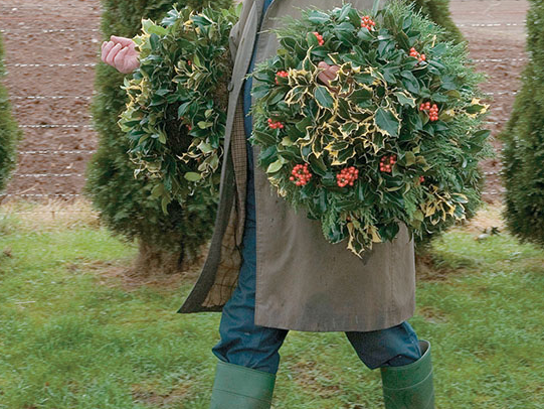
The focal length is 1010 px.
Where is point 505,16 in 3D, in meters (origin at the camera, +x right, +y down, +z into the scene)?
(2.99, -2.40, 12.81)

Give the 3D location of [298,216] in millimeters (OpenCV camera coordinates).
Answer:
(84, 37, 3229)

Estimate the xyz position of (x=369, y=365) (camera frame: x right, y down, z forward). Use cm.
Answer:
(34, 55, 348)

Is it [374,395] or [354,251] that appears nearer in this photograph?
[354,251]

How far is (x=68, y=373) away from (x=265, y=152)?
192 centimetres

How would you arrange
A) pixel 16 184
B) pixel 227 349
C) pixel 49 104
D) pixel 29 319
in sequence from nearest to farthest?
pixel 227 349 → pixel 29 319 → pixel 16 184 → pixel 49 104

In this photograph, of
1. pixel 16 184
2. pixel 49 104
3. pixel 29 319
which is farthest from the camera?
pixel 49 104

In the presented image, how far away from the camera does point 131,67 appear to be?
12.4 feet

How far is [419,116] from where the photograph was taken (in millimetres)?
2956

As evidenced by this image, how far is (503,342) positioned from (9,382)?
2.23m

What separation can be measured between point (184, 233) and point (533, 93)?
2190 millimetres

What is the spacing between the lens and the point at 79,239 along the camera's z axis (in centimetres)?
708

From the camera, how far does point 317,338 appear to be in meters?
4.83

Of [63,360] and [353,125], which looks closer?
[353,125]

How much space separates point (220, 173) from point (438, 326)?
5.67 feet

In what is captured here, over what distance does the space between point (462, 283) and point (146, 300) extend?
179 centimetres

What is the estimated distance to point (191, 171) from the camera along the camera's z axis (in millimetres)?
3752

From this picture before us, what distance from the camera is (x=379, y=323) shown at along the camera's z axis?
3.29 metres

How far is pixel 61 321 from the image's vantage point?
5.06 meters

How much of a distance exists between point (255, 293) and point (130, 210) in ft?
8.90

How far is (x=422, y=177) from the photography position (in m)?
3.09

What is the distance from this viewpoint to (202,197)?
5745mm

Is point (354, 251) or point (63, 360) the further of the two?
point (63, 360)
